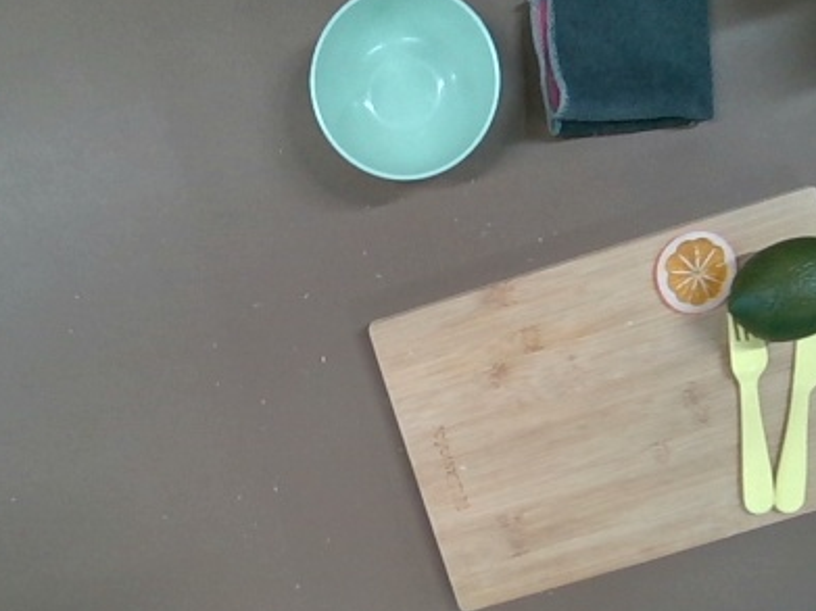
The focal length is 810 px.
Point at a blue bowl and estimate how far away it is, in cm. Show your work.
Location: (403, 74)
Edge pixels: (336, 150), (473, 13)
Apparent span = √((473 - 336)² + (150 - 13)²) = 194 px
True span ≈ 12.1 cm
Depth = focal length × true span / apparent span = 810 × 12.1 / 194 = 50.5 cm
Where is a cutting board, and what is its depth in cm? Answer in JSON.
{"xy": [566, 407], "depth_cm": 59.3}
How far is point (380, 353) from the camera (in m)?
0.586
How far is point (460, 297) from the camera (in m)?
0.578
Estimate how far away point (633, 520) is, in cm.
61.2
